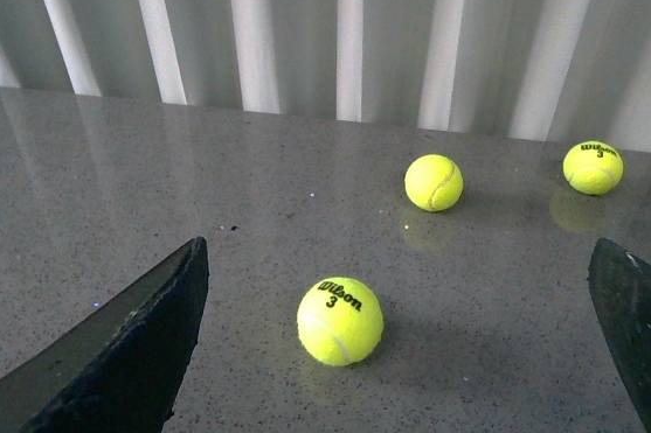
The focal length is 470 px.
<question>Which vertical direction, in this photo, should the gripper move to close the distance between itself and the tennis ball at pixel <341, 321>?</question>
<answer>down</answer>
<question>The gripper should back off from the tennis ball at pixel <341, 321>; which way should it move sideways?</question>
<answer>right</answer>
<question>Quick check: if the gripper pushes 4 inches straight ahead, do the fingertips go beyond the tennis ball at pixel <341, 321>? (Y/N)</question>
<answer>N.</answer>
